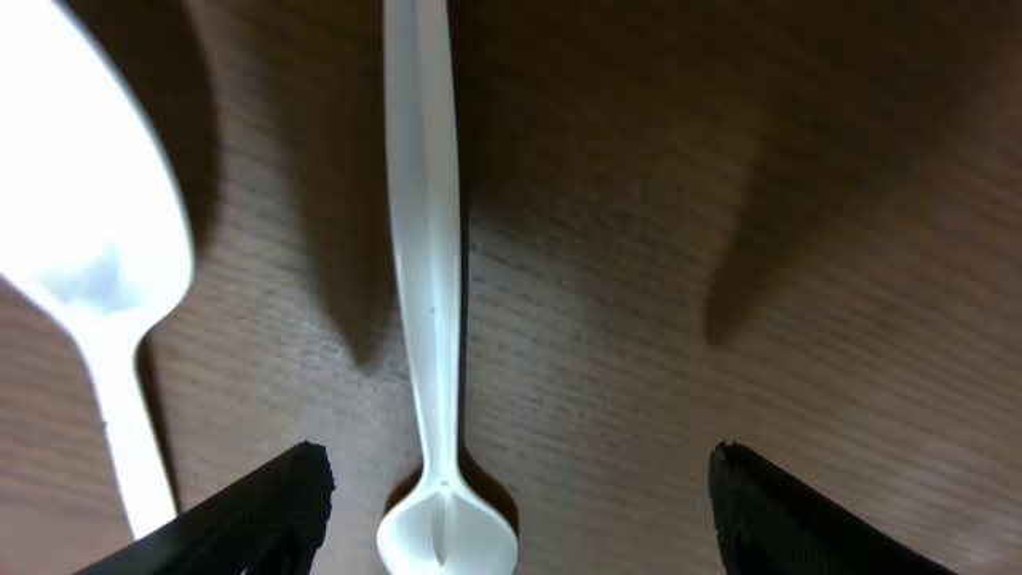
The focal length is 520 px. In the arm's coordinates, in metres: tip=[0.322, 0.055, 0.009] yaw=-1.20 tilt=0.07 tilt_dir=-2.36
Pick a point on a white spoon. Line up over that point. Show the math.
White spoon: at (93, 226)
Spot straight below the gripper: (508, 391)
Error right in the image ≈ -0.071 m
Error up in the image ≈ 0.041 m
Image right, in the arm's axes = (cos(yaw), sin(yaw)) = (cos(-1.20), sin(-1.20)) = (0.362, -0.932)
Image up, in the arm's axes = (-sin(yaw), cos(yaw)) = (0.932, 0.362)
Move = error right × image right + error up × image up = -0.071 × (0.362, -0.932) + 0.041 × (0.932, 0.362) = (0.013, 0.081) m
New position = tip + move = (0.322, 0.055) + (0.013, 0.081) = (0.335, 0.136) m
Distance to move = √(0.013² + 0.081²) = 0.082 m
Lined up before the move (within 0.02 m)? 0.082 ≥ 0.02, so no
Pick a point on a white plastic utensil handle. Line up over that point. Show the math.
White plastic utensil handle: at (107, 353)
Spot straight below the gripper: (508, 391)
Error right in the image ≈ -0.083 m
Error up in the image ≈ 0.011 m
Image right, in the arm's axes = (cos(yaw), sin(yaw)) = (cos(-1.20), sin(-1.20)) = (0.362, -0.932)
Image up, in the arm's axes = (-sin(yaw), cos(yaw)) = (0.932, 0.362)
Move = error right × image right + error up × image up = -0.083 × (0.362, -0.932) + 0.011 × (0.932, 0.362) = (-0.020, 0.081) m
New position = tip + move = (0.322, 0.055) + (-0.020, 0.081) = (0.302, 0.136) m
Distance to move = √((-0.020)² + 0.081²) = 0.083 m
Lined up before the move (within 0.02 m)? 0.083 ≥ 0.02, so no
